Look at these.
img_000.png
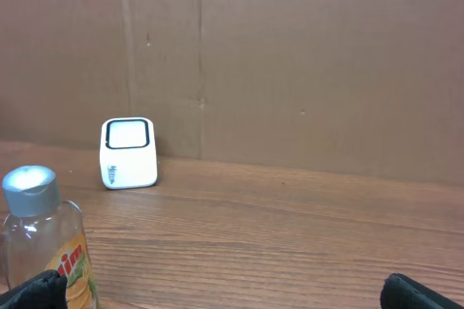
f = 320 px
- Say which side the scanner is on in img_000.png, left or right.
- Left
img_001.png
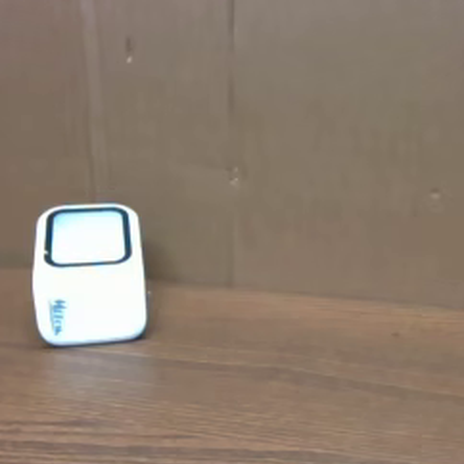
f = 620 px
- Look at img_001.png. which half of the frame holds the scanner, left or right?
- Left
